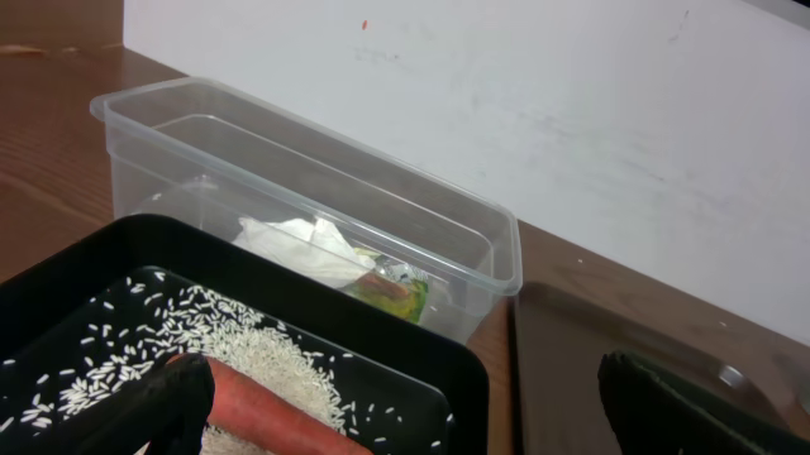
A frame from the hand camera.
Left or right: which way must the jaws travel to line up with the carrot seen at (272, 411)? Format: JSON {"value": "left"}
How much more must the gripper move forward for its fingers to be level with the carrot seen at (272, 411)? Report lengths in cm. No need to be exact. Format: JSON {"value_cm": 8}
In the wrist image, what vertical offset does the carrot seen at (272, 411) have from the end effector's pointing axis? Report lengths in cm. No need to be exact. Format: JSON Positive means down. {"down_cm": 11}
